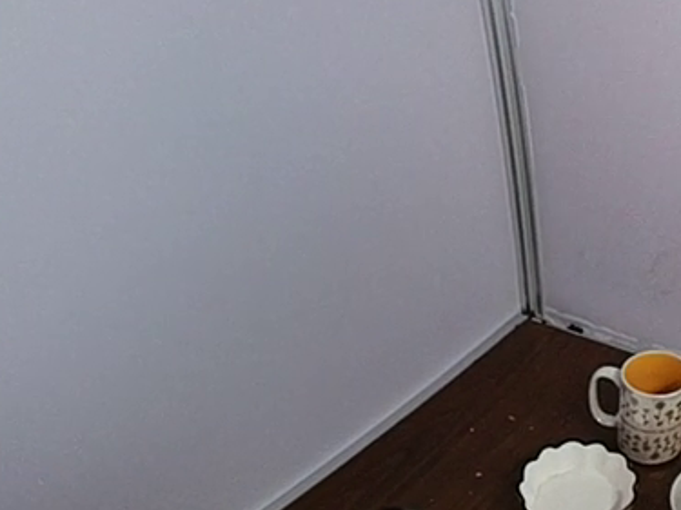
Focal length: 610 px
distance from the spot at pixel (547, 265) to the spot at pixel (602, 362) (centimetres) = 22
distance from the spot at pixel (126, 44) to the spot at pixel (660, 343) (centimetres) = 88
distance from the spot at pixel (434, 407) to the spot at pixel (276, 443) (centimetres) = 25
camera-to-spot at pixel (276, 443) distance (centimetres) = 77
